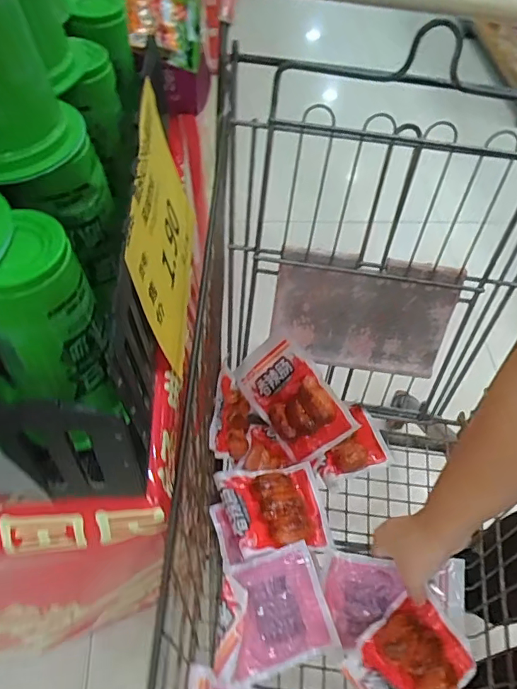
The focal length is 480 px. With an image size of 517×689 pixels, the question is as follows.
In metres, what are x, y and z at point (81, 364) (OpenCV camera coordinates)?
(-0.100, 0.012, 0.271)

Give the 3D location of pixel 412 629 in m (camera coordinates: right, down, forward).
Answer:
(0.164, 0.304, 0.512)

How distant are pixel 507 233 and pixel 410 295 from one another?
12.4 cm

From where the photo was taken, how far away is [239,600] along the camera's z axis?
0.52m

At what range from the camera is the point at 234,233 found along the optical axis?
586 mm

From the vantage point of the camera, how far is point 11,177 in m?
0.26

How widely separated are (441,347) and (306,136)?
31.8cm

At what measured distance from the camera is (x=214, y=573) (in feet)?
1.88

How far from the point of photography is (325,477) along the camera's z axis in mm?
647

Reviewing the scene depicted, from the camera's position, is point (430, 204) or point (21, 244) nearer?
point (21, 244)

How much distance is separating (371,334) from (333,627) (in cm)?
34.5

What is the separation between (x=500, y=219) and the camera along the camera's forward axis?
0.53 metres

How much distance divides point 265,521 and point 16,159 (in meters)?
0.47

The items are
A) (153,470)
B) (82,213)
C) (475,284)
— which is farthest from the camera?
(475,284)

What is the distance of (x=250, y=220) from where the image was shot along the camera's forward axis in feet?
1.91

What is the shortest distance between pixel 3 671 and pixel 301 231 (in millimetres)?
997

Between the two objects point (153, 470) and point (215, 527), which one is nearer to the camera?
point (153, 470)

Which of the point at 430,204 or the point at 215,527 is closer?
the point at 430,204

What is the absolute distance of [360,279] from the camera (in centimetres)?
59.2

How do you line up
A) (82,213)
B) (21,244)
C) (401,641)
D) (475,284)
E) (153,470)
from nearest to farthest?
(21,244)
(82,213)
(153,470)
(401,641)
(475,284)

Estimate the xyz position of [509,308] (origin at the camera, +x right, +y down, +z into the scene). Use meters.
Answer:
(0.314, -0.045, 0.602)

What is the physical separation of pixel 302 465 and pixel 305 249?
282 mm

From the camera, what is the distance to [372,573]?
1.763 feet
